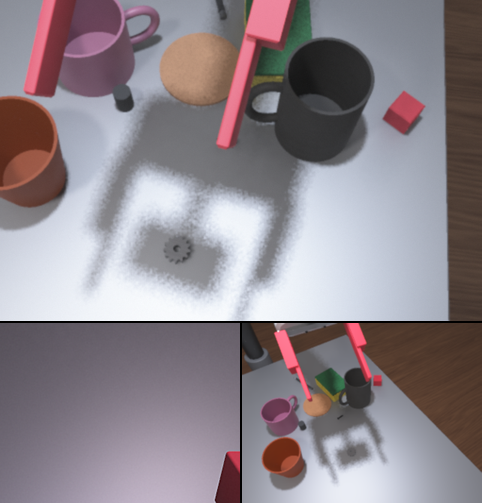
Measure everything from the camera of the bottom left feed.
The spot at pixel <88, 457> and the spot at pixel <88, 376>: how much farther off is the second one?
Answer:
7.6cm
The spot at pixel <214, 465> and the spot at pixel <213, 390>: how much farther off is the second one?
Answer:
6.7cm
At what distance from the camera does the spot at pixel <119, 348> appear?
Answer:
54.5cm
What's the camera's distance to the spot at pixel <109, 455>?
Answer:
43.8cm
From this vantage point, how far off is the spot at pixel <213, 410>?
Answer:
48.4cm
how far is the spot at pixel <213, 410> from the spot at pixel <214, 465> in real life
Answer:
8.6cm
How far is the spot at pixel <88, 457> to the spot at pixel <109, 455>?
Answer:
2.8cm
